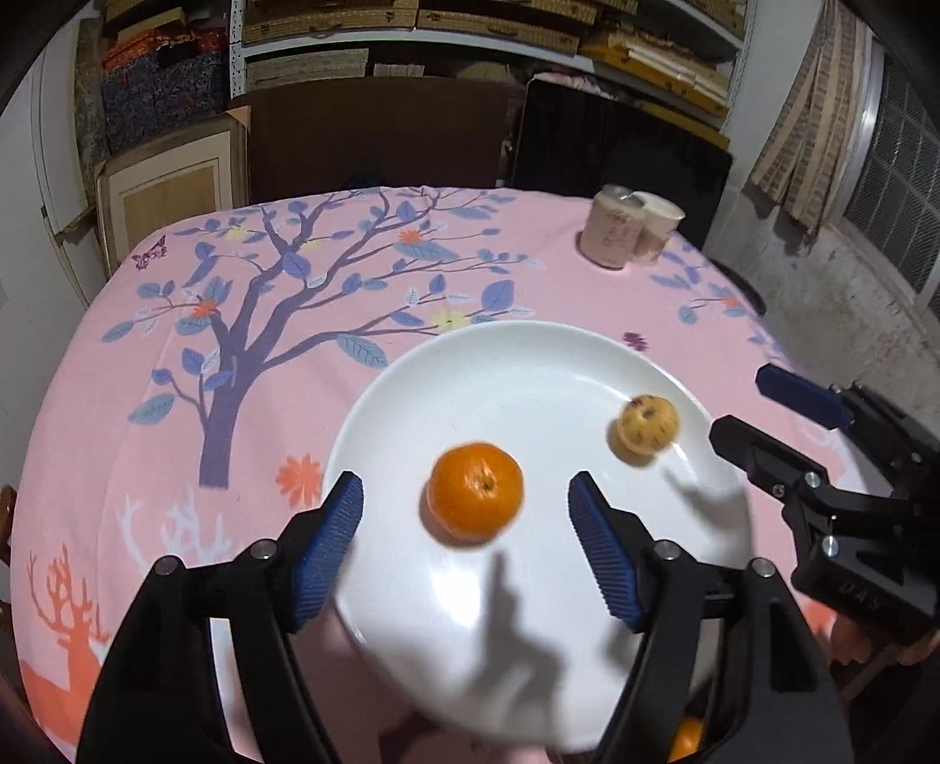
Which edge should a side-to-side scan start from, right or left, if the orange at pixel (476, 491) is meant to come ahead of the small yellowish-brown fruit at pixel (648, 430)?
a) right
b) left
b) left

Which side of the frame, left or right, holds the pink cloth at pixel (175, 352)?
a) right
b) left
b) left

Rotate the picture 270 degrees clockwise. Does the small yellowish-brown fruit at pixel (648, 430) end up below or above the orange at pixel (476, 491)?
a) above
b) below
a) above

